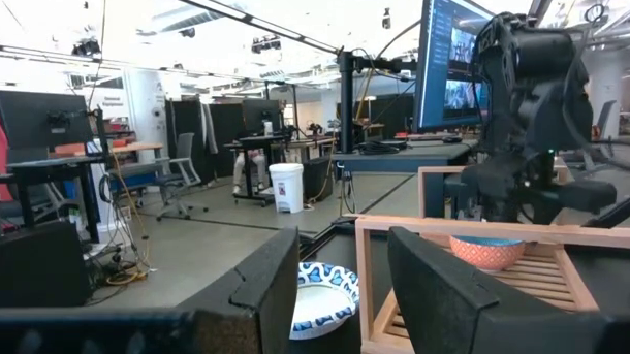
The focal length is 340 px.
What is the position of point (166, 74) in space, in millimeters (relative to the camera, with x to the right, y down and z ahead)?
(-2595, -1789, 5841)

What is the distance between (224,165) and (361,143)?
4.200 metres

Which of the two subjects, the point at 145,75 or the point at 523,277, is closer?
the point at 523,277

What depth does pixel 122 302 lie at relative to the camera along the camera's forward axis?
7.420 ft

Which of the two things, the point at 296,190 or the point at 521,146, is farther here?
the point at 296,190

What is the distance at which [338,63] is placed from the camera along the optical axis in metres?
1.312

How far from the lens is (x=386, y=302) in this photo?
0.459 m

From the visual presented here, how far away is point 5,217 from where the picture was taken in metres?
2.609

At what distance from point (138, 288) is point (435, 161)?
2.357 m

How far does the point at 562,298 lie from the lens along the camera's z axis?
45.9 centimetres

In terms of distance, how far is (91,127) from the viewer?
3048 millimetres

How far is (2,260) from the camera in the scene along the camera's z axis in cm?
191.4

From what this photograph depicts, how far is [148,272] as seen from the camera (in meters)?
2.722

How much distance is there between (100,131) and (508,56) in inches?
125.04

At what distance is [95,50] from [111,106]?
0.860 m

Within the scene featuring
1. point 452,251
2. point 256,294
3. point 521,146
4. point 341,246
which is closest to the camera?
point 256,294

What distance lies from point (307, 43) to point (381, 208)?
10.808 feet

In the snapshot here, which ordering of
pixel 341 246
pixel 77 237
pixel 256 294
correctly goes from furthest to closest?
1. pixel 77 237
2. pixel 341 246
3. pixel 256 294

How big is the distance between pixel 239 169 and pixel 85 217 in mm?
2325

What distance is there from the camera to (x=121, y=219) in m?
3.298

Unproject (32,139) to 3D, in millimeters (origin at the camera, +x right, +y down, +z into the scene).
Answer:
(-2221, -292, 2597)

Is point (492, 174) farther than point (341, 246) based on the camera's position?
No

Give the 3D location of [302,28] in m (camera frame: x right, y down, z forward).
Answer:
(-0.210, -2.411, 5.443)
